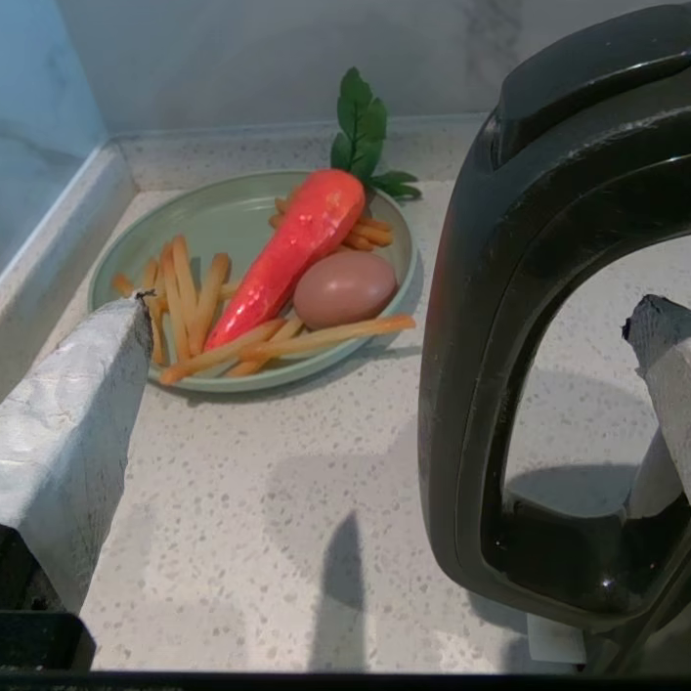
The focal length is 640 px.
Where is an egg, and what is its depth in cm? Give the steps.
Pixel: (343, 291)
Endpoints: (293, 298), (395, 277)
Apparent span = sqrt((395 - 293)^2 + (298 - 277)^2) = 104 px
Real span: about 5.8 cm
Distance = focal length * real span / apparent span = 640 * 5.8 / 104 = 35.7 cm
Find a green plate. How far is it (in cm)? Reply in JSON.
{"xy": [222, 213], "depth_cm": 45.2}
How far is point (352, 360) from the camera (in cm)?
35.5
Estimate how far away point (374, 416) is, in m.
0.326
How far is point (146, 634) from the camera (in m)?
0.261
